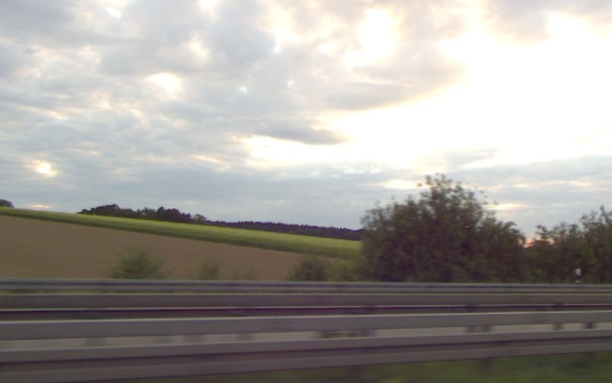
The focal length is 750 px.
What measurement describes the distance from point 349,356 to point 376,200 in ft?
86.6

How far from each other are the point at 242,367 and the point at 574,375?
4.47m

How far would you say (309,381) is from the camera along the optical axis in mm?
8182

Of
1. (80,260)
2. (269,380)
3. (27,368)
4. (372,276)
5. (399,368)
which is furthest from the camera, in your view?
(80,260)

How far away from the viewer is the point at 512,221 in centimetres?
3685

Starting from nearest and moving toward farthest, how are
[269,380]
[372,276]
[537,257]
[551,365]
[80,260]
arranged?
[269,380] < [551,365] < [372,276] < [537,257] < [80,260]

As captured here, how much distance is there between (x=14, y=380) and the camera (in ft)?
21.3

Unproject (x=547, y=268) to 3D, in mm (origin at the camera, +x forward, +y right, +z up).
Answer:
(37079, 12196, -3715)

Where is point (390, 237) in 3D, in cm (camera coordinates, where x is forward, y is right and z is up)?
(3345, 381, -202)

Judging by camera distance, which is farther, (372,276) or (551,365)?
(372,276)

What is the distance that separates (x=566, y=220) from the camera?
38.7 m

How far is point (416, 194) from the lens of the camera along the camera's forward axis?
34505 millimetres

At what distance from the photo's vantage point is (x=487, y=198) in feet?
119

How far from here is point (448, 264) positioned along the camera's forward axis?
33.5 metres

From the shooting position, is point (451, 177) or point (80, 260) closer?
point (451, 177)

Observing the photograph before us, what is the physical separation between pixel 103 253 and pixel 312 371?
2525 inches

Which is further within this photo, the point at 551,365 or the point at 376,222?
the point at 376,222

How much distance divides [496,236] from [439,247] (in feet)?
13.9

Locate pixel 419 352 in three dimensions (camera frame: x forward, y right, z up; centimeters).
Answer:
(861, 133, -181)

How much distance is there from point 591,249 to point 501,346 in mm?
31459

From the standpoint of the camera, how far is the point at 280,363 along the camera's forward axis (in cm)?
774

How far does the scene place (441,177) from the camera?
3398 cm

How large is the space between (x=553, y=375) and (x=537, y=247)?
29.8 metres
